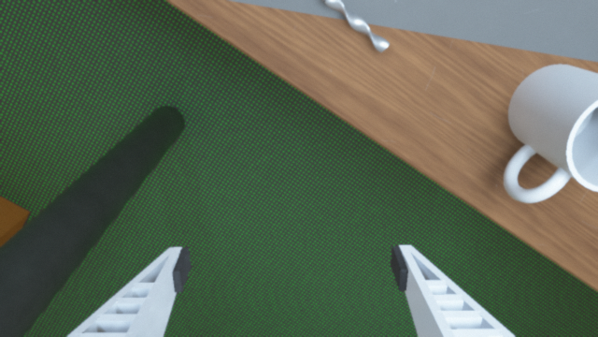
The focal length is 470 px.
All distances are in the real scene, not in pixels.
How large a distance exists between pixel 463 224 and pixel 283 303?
593 millimetres

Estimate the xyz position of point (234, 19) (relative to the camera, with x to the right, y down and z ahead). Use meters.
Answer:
(-0.048, -0.112, 0.354)

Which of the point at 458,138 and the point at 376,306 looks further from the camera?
the point at 376,306

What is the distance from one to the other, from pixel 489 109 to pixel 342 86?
120 mm

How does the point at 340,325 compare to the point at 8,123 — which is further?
the point at 340,325

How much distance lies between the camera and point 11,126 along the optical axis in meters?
1.252

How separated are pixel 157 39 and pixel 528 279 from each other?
1.266m

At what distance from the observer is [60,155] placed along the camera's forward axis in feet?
4.206

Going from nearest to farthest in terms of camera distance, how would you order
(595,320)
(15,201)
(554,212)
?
(554,212) → (15,201) → (595,320)

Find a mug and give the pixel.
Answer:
(553, 128)

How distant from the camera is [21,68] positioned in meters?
1.197

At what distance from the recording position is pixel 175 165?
1293mm

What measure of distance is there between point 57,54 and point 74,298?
73.9 centimetres

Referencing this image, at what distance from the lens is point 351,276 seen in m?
1.427

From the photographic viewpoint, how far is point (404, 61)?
1.200ft

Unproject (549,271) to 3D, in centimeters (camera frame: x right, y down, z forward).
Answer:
(75.8, 31.2, 142.4)

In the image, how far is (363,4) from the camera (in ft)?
1.148

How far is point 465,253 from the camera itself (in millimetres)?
1399
